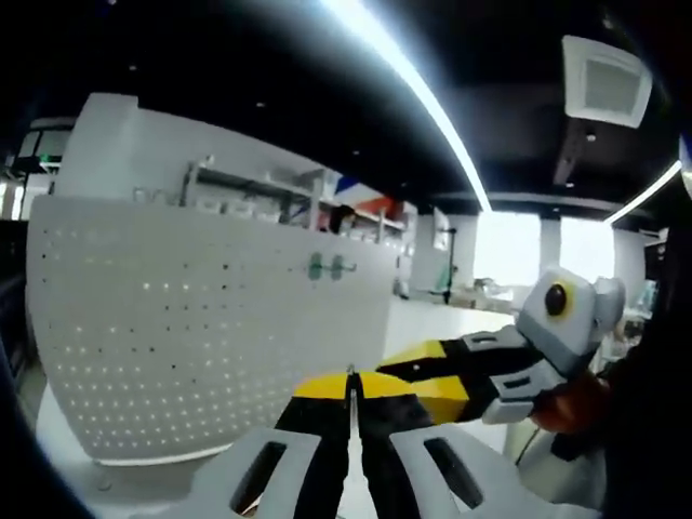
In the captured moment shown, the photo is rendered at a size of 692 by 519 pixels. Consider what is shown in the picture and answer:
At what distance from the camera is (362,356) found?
1.687 feet

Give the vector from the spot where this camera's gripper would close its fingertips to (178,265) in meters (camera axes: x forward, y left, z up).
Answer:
(0.085, 0.191, 0.050)

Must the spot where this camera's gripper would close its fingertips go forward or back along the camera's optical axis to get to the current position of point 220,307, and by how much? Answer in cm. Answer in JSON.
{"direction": "forward", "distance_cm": 13.0}

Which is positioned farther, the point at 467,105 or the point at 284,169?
the point at 284,169

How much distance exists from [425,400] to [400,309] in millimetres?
1565

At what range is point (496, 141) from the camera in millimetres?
2429

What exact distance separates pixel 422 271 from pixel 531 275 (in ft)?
8.43

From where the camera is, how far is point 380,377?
0.09 metres

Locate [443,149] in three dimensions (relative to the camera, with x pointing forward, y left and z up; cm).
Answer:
(304.8, -146.7, 178.9)

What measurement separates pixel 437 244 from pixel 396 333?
4.227 feet

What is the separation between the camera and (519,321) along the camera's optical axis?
0.15 m

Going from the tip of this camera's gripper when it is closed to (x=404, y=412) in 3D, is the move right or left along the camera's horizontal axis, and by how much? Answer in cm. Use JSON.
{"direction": "right", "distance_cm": 2.1}

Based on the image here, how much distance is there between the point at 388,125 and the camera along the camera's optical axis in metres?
2.63

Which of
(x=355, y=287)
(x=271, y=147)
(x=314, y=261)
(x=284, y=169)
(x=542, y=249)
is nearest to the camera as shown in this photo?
(x=314, y=261)

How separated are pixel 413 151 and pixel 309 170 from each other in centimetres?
165.3

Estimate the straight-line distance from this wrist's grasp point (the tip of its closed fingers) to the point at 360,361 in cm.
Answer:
42.7

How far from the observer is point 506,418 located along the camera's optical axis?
9.2 centimetres

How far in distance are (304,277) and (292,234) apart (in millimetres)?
71

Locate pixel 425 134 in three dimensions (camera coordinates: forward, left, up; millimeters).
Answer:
(2734, -1065, 1825)

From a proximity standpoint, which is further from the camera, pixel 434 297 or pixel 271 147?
pixel 271 147

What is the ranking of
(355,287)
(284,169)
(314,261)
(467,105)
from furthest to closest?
(284,169), (467,105), (355,287), (314,261)

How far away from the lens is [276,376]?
1.080 ft

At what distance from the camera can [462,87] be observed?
1665 millimetres

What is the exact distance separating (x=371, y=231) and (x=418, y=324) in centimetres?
282.0

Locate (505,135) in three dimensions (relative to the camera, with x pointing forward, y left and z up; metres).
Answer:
(2.247, -2.142, 1.772)

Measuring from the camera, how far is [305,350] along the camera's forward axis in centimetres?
37.4

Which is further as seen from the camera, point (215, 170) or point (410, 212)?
point (410, 212)
